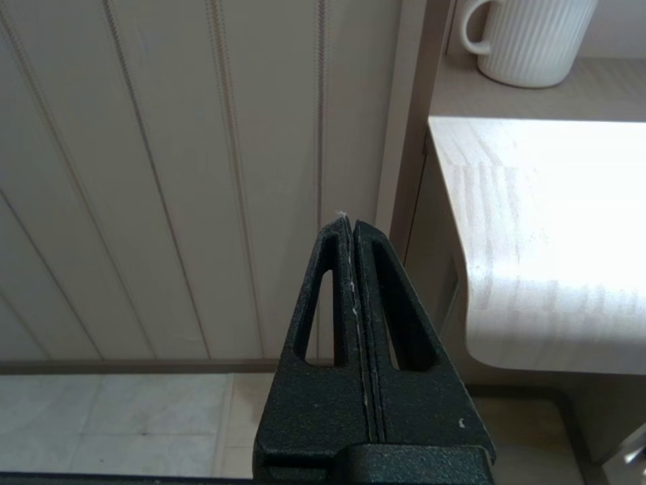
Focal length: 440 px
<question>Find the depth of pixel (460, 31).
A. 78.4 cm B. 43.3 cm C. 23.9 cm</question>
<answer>B.</answer>
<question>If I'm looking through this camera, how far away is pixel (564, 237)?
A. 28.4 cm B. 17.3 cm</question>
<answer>A.</answer>
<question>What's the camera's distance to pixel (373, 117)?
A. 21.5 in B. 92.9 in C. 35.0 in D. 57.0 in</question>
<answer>A.</answer>
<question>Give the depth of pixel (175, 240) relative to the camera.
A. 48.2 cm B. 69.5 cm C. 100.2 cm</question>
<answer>B.</answer>
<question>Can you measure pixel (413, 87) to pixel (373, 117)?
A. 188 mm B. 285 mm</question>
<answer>A.</answer>
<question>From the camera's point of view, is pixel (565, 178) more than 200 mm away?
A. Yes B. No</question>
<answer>A.</answer>
